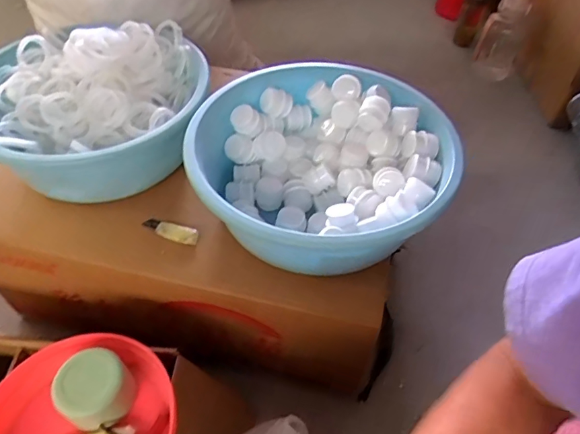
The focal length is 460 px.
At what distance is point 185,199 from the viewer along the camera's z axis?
715 mm

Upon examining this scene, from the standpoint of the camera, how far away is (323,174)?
0.70 m

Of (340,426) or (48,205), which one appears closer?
(48,205)

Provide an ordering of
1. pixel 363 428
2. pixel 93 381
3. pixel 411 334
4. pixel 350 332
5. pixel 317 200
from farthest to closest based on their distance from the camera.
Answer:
pixel 411 334 → pixel 363 428 → pixel 317 200 → pixel 350 332 → pixel 93 381

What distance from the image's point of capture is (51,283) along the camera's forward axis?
75.3 centimetres

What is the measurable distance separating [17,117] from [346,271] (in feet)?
1.75

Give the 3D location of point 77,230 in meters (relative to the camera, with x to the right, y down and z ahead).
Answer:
(-0.318, 0.020, 0.697)

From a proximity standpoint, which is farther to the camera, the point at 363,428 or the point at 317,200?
the point at 363,428

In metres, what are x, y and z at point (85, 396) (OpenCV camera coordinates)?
(-0.238, 0.209, 0.542)

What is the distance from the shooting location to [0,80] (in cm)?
75.1

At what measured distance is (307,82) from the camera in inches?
33.41

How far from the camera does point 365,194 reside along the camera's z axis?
648 mm

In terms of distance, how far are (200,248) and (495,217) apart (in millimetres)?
1146

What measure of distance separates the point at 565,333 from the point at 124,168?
1.891 feet

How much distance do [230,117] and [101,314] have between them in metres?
0.41

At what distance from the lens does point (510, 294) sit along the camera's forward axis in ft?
1.12

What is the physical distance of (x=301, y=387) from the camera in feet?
2.72

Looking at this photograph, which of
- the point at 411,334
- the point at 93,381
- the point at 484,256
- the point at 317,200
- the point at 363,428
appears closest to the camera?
the point at 93,381

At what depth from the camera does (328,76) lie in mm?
851

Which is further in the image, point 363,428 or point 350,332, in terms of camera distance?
point 363,428

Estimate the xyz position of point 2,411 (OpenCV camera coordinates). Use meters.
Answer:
(-0.350, 0.237, 0.566)

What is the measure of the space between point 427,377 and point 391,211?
476mm

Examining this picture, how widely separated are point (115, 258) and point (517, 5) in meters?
1.97
